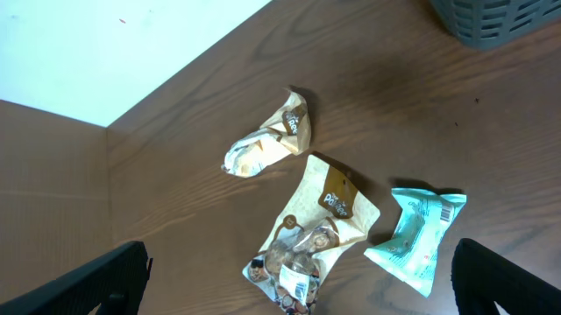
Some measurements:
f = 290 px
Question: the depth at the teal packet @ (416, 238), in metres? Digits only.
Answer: 0.329

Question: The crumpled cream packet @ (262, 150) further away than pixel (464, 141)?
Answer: yes

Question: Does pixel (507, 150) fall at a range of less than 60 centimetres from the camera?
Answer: yes

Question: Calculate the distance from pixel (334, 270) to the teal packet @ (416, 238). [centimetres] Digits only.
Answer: 13.8

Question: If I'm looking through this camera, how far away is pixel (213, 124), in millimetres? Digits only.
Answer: 592

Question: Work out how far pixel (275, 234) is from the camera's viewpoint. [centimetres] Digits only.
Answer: 46.9

